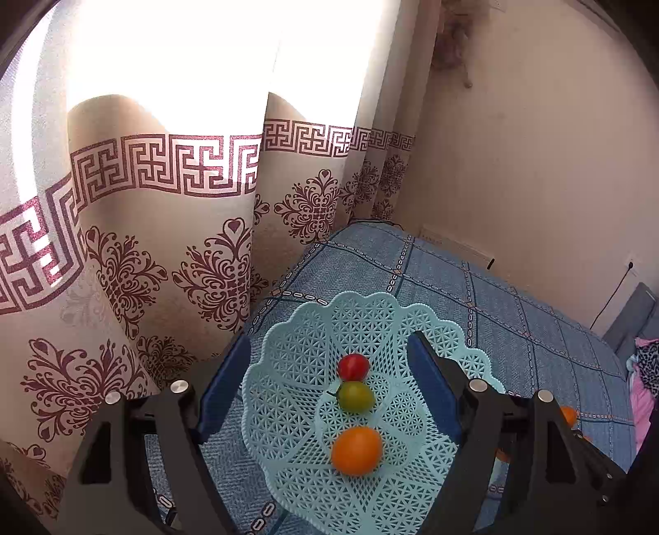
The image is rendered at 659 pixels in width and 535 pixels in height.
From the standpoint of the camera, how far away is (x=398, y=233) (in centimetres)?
50.3

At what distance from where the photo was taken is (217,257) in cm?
21.6

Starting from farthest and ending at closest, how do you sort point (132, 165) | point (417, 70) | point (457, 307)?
point (417, 70) → point (457, 307) → point (132, 165)

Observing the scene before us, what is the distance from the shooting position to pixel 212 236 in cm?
20.2

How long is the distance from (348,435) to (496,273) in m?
1.319

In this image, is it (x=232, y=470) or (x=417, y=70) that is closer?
(x=232, y=470)

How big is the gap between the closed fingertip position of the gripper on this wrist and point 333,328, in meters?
0.107

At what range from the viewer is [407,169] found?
1.104 m

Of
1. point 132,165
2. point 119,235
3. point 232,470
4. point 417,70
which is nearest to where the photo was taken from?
point 232,470

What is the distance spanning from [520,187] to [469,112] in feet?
1.374

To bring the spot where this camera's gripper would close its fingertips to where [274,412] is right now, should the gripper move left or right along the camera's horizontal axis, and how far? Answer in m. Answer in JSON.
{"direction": "left", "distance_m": 0.038}

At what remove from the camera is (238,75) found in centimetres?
13.9

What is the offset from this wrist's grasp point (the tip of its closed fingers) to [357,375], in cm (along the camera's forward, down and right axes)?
(8.0, 5.8, 2.7)

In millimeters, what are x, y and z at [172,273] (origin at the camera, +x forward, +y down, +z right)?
(230, 3, -161)

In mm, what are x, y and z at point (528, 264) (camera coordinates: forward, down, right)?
(1015, -32, 1049)

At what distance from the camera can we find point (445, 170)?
1.030 m

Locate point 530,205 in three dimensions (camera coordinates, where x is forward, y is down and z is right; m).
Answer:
(0.895, -0.307, 0.977)

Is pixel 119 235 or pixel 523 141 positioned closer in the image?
pixel 119 235

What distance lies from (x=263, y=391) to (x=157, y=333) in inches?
8.42

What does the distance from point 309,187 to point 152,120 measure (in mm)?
270

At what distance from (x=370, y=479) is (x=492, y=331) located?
27.6cm

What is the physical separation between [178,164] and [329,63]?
27.6cm

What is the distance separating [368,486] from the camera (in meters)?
0.142

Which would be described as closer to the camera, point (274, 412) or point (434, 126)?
point (274, 412)

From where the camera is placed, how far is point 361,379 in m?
0.214

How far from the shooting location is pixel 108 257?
0.179 m

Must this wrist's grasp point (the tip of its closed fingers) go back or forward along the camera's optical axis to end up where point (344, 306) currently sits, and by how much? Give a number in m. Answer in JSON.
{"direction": "forward", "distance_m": 0.108}
